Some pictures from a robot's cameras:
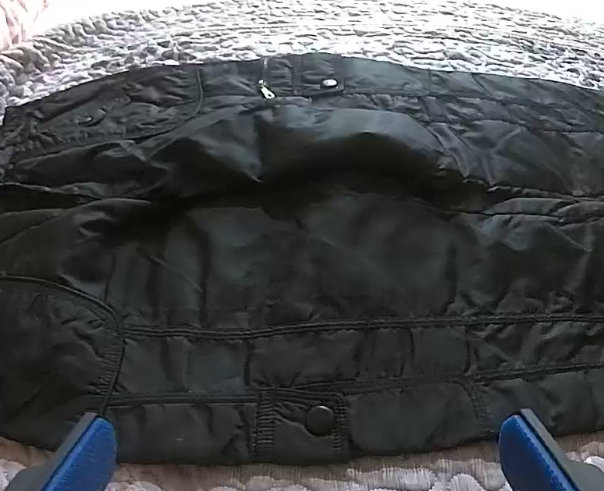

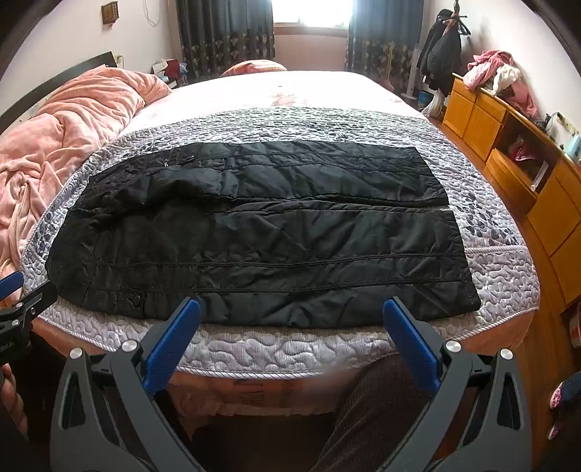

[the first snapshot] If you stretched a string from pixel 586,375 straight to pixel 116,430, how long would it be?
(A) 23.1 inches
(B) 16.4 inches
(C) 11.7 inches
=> B
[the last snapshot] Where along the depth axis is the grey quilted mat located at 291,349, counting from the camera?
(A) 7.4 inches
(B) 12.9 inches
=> B
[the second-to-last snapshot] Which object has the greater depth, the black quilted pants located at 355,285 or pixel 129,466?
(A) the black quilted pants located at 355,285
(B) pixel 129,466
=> A
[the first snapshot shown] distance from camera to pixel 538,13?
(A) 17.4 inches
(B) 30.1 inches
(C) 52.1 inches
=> B
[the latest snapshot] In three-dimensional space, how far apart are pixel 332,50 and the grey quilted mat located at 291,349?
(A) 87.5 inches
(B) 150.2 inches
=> B
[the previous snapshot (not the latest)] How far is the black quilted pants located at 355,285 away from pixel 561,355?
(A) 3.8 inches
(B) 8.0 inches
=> B
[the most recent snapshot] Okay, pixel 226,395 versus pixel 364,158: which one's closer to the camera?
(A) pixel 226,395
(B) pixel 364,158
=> A
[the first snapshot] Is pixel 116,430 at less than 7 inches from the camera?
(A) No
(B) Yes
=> A
